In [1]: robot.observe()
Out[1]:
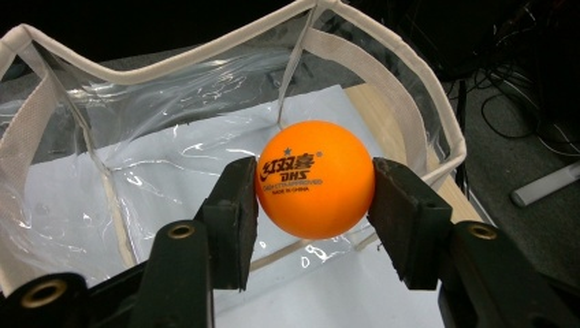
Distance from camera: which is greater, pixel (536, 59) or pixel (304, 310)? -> pixel (536, 59)
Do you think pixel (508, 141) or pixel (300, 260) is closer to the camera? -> pixel (300, 260)
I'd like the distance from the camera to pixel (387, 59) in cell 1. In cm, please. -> 25.6
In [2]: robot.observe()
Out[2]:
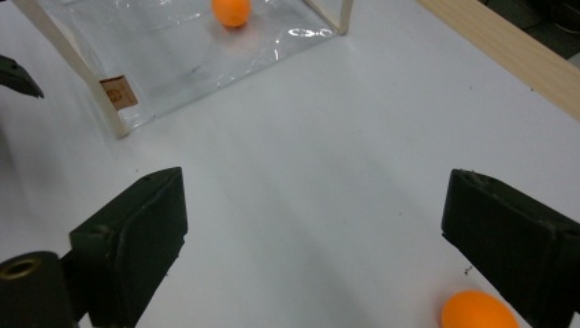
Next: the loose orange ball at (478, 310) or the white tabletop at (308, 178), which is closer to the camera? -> loose orange ball
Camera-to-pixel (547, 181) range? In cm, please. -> 24.3
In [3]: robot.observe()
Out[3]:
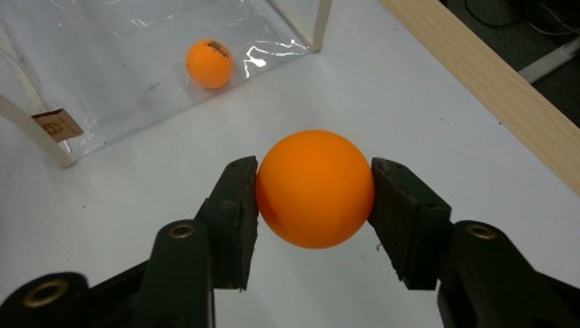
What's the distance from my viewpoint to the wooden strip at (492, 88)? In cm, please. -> 33.4
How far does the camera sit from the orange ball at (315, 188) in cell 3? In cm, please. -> 7.8
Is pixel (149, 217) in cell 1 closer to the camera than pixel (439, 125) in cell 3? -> no
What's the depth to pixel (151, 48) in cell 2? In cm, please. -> 30.3
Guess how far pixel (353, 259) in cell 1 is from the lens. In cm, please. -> 35.7
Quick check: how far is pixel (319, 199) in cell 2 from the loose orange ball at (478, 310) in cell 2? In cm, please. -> 12.0
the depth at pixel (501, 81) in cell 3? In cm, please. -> 33.9
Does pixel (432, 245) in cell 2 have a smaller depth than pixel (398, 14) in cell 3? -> yes
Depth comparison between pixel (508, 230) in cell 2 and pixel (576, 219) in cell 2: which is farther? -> pixel (576, 219) in cell 2
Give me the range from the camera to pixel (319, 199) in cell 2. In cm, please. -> 23.2
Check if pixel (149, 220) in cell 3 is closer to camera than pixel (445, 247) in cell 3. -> no
